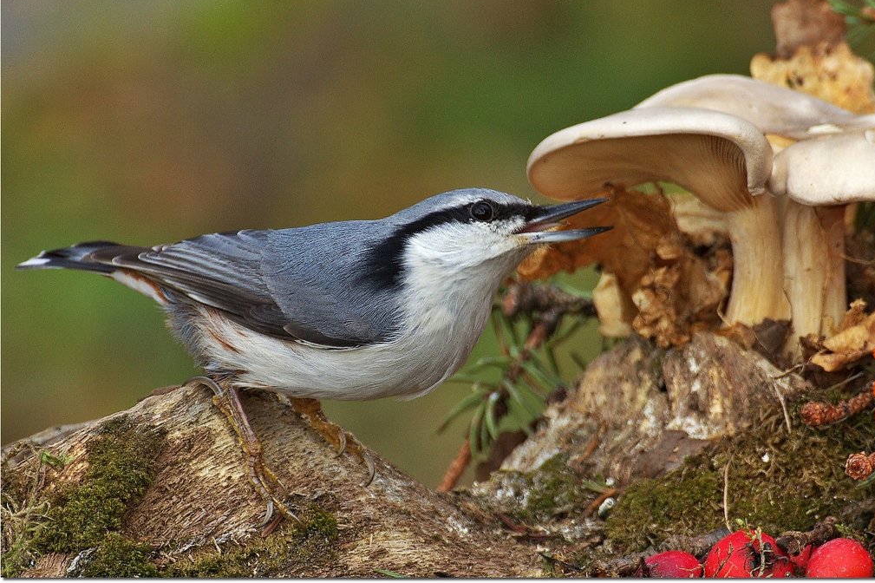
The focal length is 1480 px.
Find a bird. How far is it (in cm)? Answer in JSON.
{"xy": [334, 301], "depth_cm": 33.9}
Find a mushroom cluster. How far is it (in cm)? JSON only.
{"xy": [761, 181], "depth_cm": 32.7}
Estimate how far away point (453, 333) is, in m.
0.337
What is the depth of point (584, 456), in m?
0.354
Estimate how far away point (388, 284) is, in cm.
34.0
